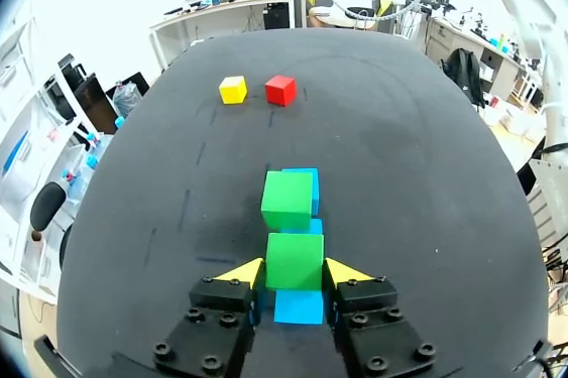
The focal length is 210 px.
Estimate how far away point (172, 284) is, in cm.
15.0
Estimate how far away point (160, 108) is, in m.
0.310
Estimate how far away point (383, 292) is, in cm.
6.6
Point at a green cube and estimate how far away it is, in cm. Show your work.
Pixel: (294, 258)
Edges: (265, 262), (323, 262)
Size in the image = 323 - 265 = 58 px
Actual size: about 3.0 cm
Depth = focal length * actual size / size in the image = 210 * 3.0 / 58 = 10.9 cm
